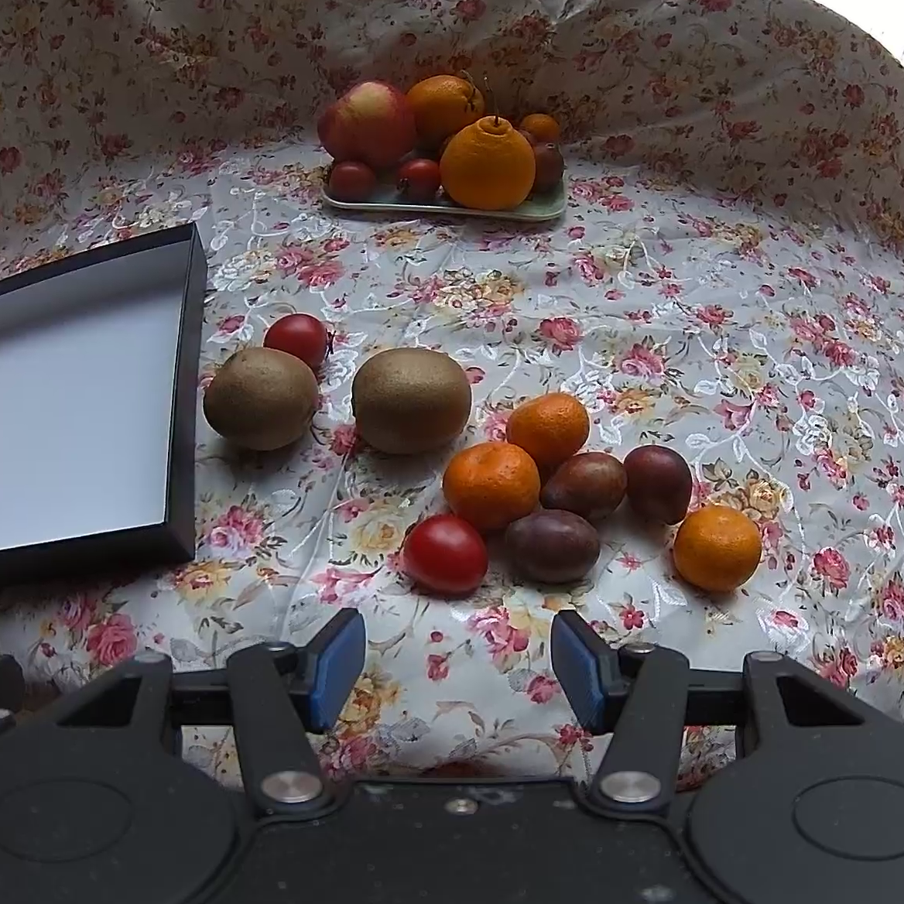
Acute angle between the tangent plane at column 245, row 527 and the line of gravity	90°
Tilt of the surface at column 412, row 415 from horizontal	50°
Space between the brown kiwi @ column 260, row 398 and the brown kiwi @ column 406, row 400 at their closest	0.8 inches
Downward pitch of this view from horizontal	58°
